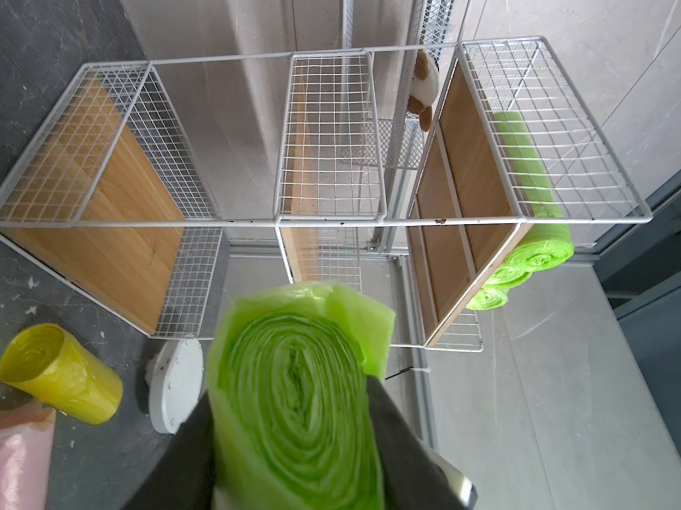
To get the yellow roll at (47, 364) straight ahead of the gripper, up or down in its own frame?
In the tool frame, the vertical direction toward the yellow roll at (47, 364) is down.
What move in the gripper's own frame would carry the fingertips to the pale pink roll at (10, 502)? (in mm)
Shift 213 mm to the left, 212 mm down and 72 mm forward.
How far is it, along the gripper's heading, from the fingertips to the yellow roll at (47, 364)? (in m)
Roughly 0.133 m.
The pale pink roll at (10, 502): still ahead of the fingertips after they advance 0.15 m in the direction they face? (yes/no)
No
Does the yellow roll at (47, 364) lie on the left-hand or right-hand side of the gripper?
Left, no doubt.
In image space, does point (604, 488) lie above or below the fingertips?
In the image, point (604, 488) is below the fingertips.
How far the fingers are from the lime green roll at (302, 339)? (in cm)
That's about 2.3 cm.
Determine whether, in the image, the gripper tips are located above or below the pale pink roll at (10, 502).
The gripper tips appear above the pale pink roll at (10, 502) in the image.
